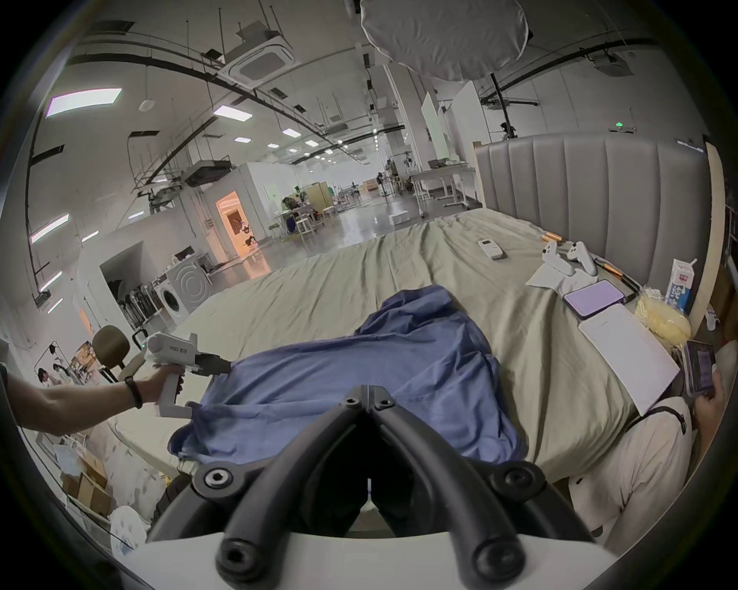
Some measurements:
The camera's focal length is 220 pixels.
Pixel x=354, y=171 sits 645 centimeters from the camera.
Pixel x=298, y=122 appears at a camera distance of 523 centimeters.
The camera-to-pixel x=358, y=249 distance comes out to 103 centimeters.
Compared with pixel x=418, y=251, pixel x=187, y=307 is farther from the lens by 134 centimeters.
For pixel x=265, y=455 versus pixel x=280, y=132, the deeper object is pixel x=280, y=132.
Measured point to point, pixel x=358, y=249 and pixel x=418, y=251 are 35 centimeters apart.
